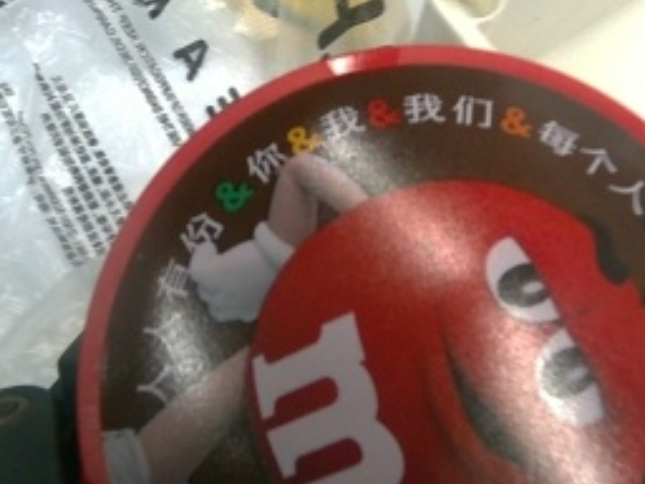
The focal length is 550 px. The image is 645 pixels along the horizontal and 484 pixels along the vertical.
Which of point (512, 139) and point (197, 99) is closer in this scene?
point (512, 139)

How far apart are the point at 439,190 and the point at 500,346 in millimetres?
21

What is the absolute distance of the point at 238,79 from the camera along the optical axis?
213mm

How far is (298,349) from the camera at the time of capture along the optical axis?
0.212 feet

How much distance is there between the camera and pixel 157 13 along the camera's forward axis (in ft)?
0.665

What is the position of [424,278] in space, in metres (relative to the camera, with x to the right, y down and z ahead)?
(0.013, 0.005, 0.067)

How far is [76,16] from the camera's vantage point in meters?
0.202

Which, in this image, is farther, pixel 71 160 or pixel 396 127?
pixel 71 160

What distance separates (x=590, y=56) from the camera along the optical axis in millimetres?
222

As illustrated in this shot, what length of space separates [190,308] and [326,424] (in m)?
0.021

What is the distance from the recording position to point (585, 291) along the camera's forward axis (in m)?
0.066

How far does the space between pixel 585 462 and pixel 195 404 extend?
4.6cm

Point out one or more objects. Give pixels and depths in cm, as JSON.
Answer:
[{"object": "lid", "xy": [447, 323], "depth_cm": 6.6}]

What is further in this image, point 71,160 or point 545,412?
point 71,160

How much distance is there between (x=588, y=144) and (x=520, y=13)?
17.5cm

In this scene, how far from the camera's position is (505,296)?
2.61 inches

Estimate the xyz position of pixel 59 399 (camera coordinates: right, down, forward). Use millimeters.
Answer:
(-34, 20, 71)

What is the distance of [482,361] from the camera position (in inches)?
2.55
